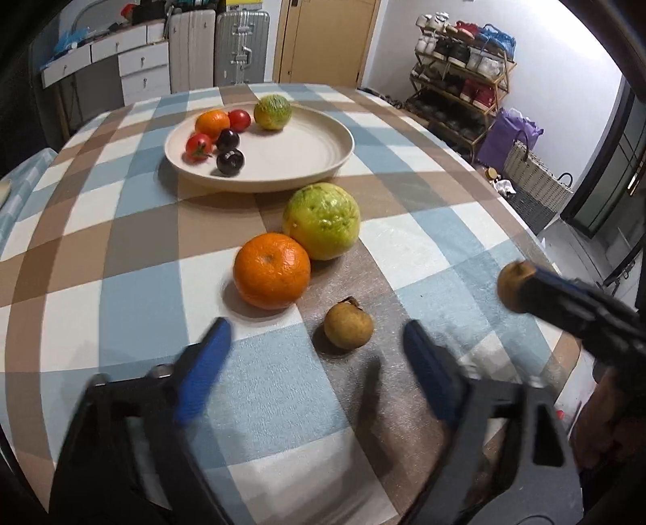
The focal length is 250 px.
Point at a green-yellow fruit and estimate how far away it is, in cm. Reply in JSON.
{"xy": [321, 217], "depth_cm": 13.4}
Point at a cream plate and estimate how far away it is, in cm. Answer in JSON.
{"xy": [303, 154], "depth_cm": 25.1}
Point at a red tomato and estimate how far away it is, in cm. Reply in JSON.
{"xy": [200, 144], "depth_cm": 20.3}
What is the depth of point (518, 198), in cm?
76.1
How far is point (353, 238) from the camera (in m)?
0.149
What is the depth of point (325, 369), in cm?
12.2
